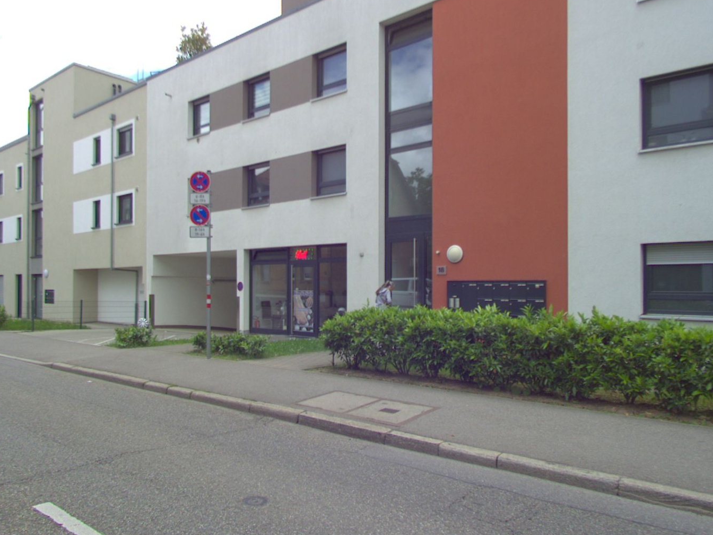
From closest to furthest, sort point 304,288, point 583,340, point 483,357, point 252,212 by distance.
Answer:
point 583,340, point 483,357, point 252,212, point 304,288

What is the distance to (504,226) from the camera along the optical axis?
11.9 metres

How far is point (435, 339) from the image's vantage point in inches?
307

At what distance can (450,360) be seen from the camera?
25.8 feet

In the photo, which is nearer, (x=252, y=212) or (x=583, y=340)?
(x=583, y=340)

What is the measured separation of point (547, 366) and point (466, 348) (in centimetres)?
106

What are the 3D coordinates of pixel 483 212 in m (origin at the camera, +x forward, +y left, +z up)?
(12.21, -2.84, 1.22)

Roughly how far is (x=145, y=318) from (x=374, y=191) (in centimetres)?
1412

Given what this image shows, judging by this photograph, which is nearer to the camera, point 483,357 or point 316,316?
point 483,357

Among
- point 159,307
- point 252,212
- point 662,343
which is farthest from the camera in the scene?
point 159,307

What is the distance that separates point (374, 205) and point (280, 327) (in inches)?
233

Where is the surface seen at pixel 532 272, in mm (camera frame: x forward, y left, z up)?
(11500, -3710, -108)

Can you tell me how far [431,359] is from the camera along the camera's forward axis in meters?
8.01

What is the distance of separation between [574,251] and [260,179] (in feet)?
38.3

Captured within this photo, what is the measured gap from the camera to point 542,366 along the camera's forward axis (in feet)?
22.4

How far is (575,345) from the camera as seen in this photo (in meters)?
6.77

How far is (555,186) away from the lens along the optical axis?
11.3m

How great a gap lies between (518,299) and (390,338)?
14.6ft

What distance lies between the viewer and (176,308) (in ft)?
69.4

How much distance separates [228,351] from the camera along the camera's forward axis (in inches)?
435

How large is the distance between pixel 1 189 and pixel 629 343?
1374 inches

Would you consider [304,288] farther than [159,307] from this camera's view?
No

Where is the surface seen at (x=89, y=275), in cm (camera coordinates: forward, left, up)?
(2538, 1325, -39)
